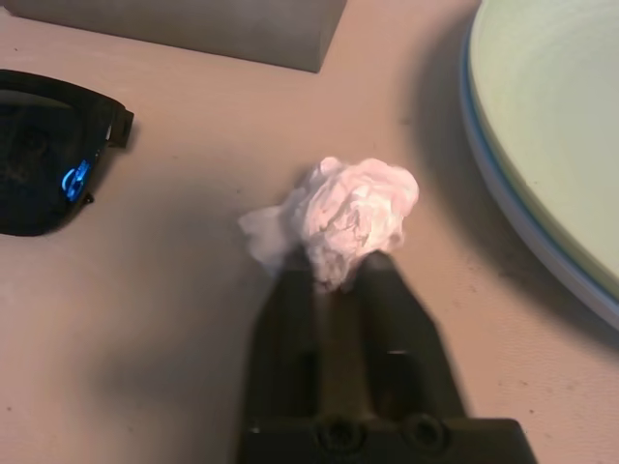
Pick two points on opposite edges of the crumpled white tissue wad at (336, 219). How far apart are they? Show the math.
Real size ≈ 5.0 cm
Opposite edges: (270, 266), (406, 170)
Size in pixels = sqrt((406 - 270)^2 + (266 - 170)^2) = 166 px
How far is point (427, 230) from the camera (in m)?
0.13
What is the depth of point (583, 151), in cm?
13.1
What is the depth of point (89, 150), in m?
0.13
